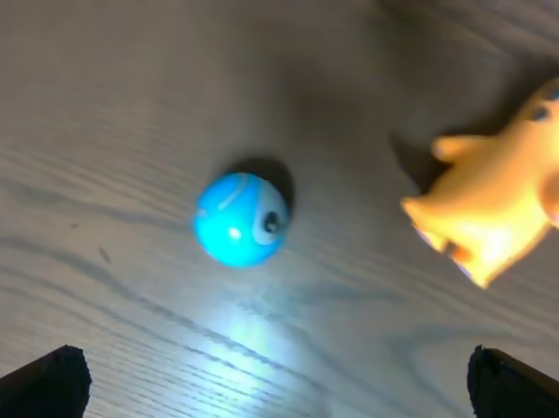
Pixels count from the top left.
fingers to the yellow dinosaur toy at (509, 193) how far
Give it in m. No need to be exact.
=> Distance from the fingertips to the yellow dinosaur toy at (509, 193): 0.19 m.
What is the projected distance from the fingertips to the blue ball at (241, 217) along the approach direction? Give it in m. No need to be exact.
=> For the fingertips to be even with the blue ball at (241, 217), the arm must advance 0.14 m.
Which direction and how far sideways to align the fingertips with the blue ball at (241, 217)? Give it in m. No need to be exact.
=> The side-to-side move that centers the gripper on the blue ball at (241, 217) is 0.02 m to the left.
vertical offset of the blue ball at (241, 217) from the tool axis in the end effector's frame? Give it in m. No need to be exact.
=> The TCP, moving up or down in the end effector's frame to center on the blue ball at (241, 217), needs to go 0.03 m down.
